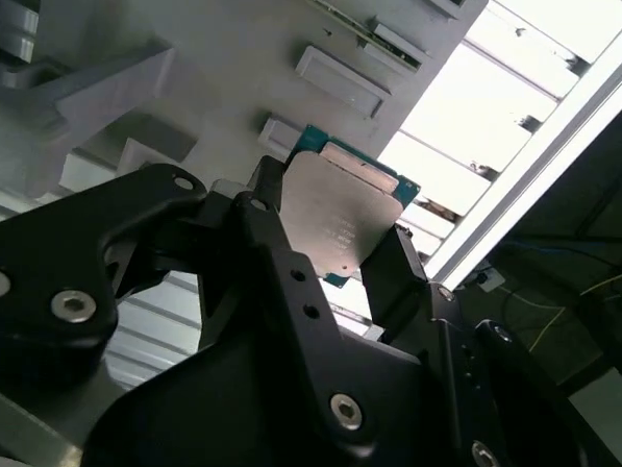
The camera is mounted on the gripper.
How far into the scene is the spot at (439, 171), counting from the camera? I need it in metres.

approx. 0.283 metres

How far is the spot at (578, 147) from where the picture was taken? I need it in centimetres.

approx. 26.7 centimetres

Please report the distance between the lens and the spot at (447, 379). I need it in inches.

approx. 3.3 inches

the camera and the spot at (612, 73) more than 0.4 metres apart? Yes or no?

no

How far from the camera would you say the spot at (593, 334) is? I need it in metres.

approx. 1.262 metres

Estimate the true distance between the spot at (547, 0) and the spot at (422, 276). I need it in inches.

approx. 7.8 inches

